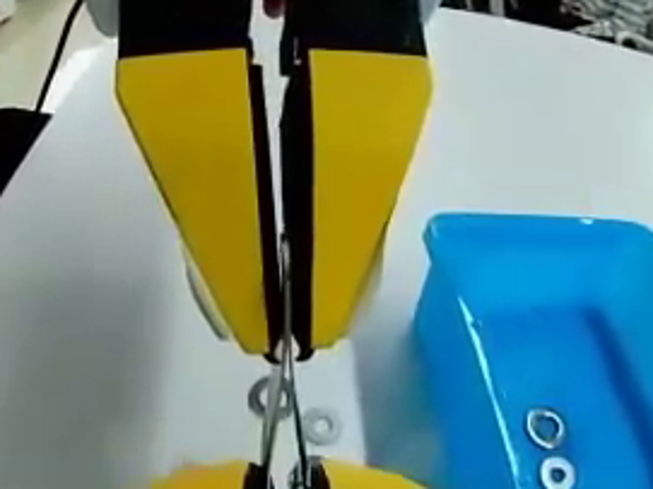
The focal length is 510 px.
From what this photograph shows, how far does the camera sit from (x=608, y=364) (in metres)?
0.211

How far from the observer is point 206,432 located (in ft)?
0.565

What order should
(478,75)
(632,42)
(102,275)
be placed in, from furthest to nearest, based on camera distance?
1. (632,42)
2. (478,75)
3. (102,275)

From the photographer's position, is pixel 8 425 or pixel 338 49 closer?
pixel 338 49

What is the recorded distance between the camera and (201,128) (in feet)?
0.235

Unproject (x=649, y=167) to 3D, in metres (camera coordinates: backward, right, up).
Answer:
(-0.379, 0.284, 0.065)

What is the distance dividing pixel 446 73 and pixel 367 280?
0.431 m

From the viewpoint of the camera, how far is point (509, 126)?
38.9 cm

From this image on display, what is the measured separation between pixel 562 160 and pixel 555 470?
0.851 feet

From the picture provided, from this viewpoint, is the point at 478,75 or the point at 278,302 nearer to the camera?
the point at 278,302

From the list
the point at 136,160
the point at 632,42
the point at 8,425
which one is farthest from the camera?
the point at 632,42

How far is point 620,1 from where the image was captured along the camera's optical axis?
1.693 metres

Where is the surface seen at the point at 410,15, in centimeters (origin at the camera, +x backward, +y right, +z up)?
(-8.1, 1.5, 4.0)

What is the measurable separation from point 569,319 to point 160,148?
0.731ft

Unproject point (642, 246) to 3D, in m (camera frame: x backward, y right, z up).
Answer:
(-0.211, 0.152, -0.002)

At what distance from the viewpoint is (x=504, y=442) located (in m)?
0.130

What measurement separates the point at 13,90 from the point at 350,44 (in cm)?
239.5

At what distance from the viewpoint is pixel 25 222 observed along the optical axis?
24.1 centimetres

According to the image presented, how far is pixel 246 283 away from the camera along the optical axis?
7.3cm

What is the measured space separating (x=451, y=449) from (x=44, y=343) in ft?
0.549

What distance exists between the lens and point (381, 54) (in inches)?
3.10

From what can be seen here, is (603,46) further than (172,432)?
Yes

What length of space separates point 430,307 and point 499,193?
0.146 m
